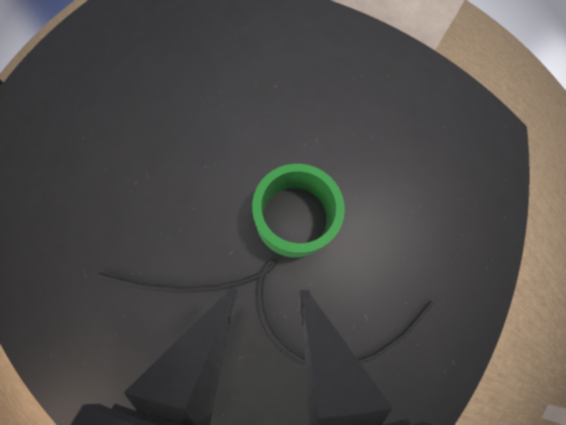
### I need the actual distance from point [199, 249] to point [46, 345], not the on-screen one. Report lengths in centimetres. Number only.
32.8

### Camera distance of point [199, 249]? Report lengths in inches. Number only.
10.9

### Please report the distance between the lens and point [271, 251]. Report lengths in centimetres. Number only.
28.0

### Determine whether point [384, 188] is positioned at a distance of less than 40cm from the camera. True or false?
True

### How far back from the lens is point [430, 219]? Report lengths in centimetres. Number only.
29.9

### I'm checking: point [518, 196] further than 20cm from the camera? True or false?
True

